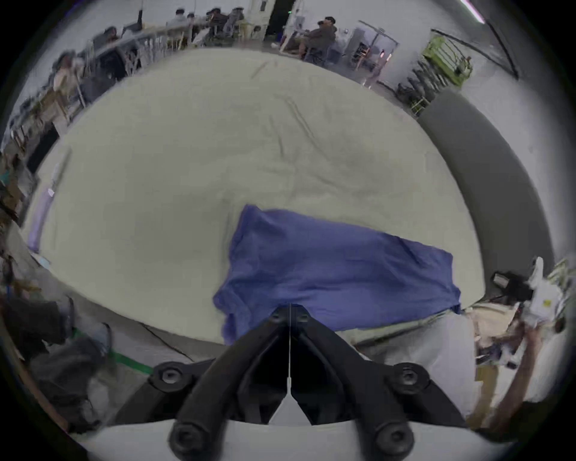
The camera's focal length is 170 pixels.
**Question:** Depth estimate for the spot at pixel (170,197), please. Use centimeters. Round it.
**Answer:** Around 21 cm

**Question:** i need the depth for the spot at pixel (260,190)
Use centimeters. Round it.
**Answer:** Around 26 cm

**Question:** Is the spot at pixel (259,305) nearer the camera than the spot at pixel (351,205), or is it the reverse?
**Answer:** The spot at pixel (259,305)

**Question:** need distance the spot at pixel (260,190) to the spot at pixel (170,197)
Use centimeters. Round it.
**Answer:** Around 14 cm

